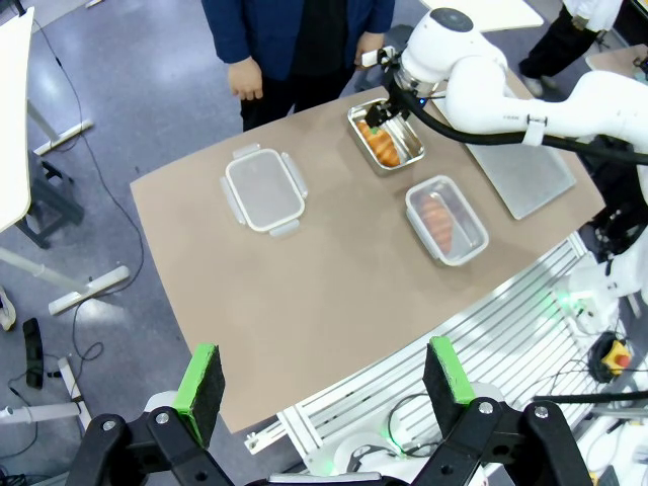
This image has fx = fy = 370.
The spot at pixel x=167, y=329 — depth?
around 1533 mm
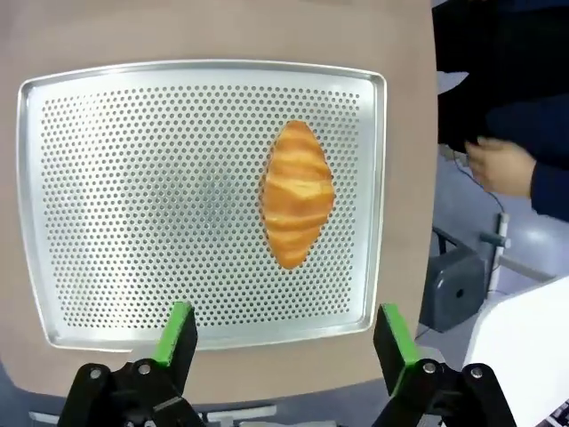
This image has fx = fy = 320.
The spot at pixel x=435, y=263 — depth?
around 1021 mm
